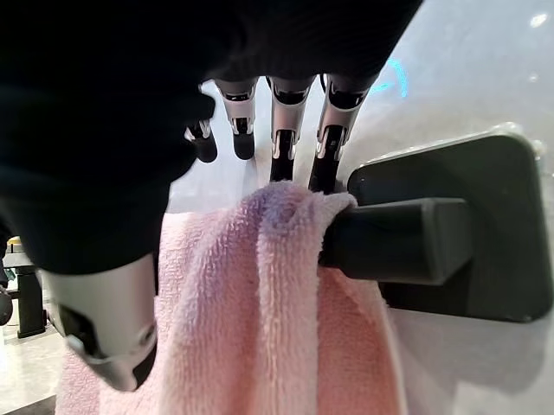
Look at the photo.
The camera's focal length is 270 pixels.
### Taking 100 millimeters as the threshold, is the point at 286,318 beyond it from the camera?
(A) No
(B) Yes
A

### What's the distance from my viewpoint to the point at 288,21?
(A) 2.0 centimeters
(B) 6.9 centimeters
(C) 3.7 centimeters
B

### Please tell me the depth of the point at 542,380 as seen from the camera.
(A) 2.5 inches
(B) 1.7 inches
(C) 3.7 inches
C

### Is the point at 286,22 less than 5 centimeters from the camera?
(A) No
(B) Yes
A

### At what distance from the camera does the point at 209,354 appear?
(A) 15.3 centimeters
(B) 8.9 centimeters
B

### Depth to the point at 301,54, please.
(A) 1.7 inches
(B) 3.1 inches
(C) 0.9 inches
B

